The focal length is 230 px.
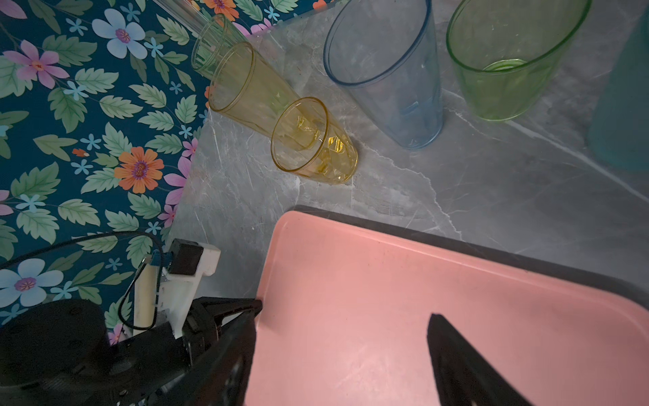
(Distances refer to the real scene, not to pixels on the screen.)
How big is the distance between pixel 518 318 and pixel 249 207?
0.391 metres

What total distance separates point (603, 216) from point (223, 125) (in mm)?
621

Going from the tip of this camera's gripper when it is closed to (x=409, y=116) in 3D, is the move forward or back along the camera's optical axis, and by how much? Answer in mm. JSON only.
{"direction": "forward", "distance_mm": 105}

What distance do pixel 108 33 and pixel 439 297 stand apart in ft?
2.526

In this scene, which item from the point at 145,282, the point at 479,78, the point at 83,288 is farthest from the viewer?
the point at 83,288

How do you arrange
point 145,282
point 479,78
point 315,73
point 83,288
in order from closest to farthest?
1. point 479,78
2. point 315,73
3. point 145,282
4. point 83,288

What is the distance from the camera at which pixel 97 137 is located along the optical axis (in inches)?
19.40

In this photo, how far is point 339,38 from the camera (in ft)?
0.624

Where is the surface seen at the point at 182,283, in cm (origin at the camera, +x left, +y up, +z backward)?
(16.9, -8.9, -24.5)

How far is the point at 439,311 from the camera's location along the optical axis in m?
0.222

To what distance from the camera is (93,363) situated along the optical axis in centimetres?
17.6

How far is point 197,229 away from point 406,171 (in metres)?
0.453

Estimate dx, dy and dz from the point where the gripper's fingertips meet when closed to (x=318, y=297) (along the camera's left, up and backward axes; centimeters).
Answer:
(2.6, -7.3, -20.0)

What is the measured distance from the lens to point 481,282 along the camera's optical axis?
0.209m

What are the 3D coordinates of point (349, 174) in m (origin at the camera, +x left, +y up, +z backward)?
(-0.015, 0.027, -0.309)

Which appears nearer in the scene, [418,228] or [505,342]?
[505,342]

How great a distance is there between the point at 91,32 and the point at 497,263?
31.07 inches

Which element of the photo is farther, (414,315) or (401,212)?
(401,212)

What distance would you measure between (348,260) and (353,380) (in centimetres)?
12.0

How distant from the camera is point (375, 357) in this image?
0.796 ft

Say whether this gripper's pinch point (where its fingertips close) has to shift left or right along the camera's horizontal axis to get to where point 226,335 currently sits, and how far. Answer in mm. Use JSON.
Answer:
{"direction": "left", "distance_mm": 37}

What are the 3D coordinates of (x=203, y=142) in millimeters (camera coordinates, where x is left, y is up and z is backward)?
(338, 123, -567)

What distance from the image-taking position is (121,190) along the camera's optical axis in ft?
1.752

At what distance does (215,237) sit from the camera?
0.449 metres

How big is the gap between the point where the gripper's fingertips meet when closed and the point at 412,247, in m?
0.173

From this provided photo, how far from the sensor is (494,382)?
6.2 cm

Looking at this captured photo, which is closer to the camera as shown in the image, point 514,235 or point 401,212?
point 514,235
